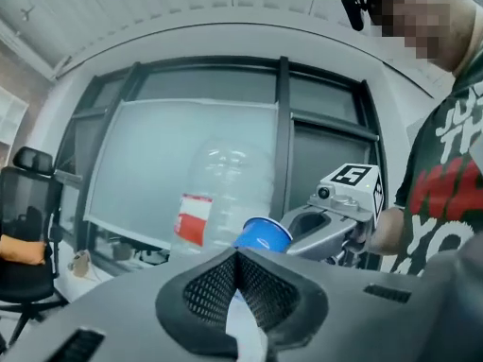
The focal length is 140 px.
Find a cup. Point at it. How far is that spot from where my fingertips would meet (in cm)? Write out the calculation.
Where the fingertips would meet: at (242, 246), depth ~ 11.0 cm
Cup: at (265, 233), depth ~ 14.5 cm
Ahead = object depth - fingertip depth = 14.5 - 11.0 = 3.5 cm
Right of the fingertips ~ 2.7 cm
Down from the fingertips ~ 0.4 cm
Distance = sqrt(ahead**2 + right**2 + down**2) = sqrt(3.5**2 + 2.7**2 + 0.4**2) = 4.4 cm
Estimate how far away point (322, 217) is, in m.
0.171
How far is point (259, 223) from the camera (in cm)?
15.7
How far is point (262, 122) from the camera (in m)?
1.066
